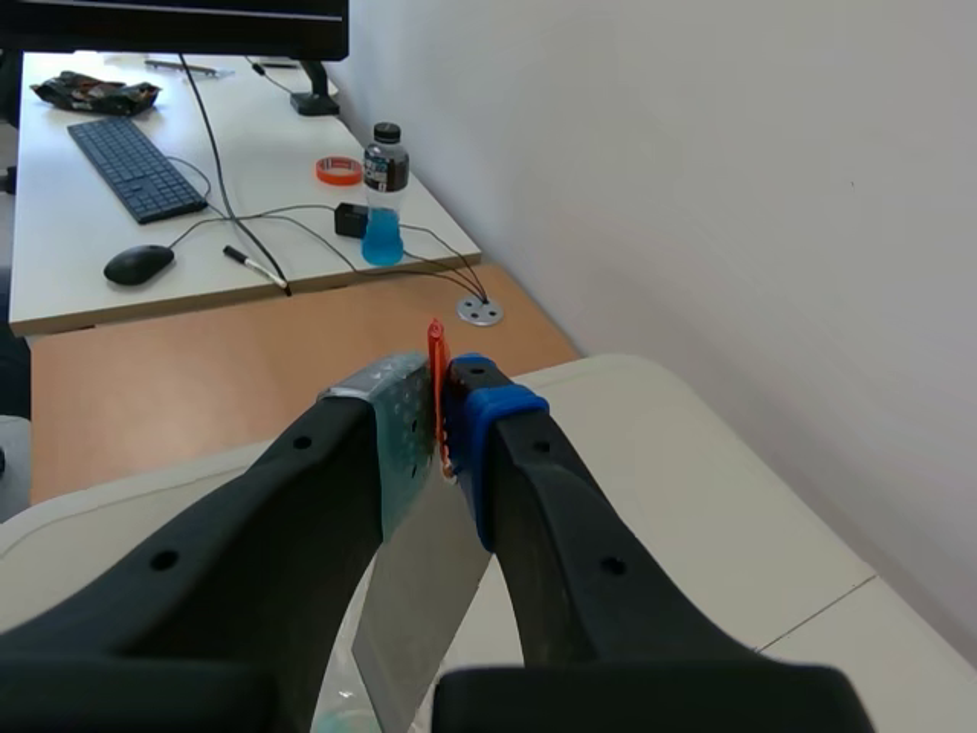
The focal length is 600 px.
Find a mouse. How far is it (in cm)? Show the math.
Location: (133, 266)
Edge pixels: (109, 279), (170, 249)
Size in pixels = sqrt((170 - 109)^2 + (279 - 249)^2) = 68 px
Physical size: about 9.6 cm
Depth = focal length * physical size / size in pixels = 600 * 9.6 / 68 = 84.7 cm
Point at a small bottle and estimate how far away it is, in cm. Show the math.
Location: (385, 161)
Edge pixels: (384, 265), (387, 123)
Size in pixels = sqrt((387 - 384)^2 + (265 - 123)^2) = 142 px
Physical size: about 22.6 cm
Depth = focal length * physical size / size in pixels = 600 * 22.6 / 142 = 95.5 cm
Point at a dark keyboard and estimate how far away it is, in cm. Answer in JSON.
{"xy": [144, 179], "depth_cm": 105.2}
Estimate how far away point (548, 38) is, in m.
0.814
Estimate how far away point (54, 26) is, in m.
1.002
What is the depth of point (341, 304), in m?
0.913
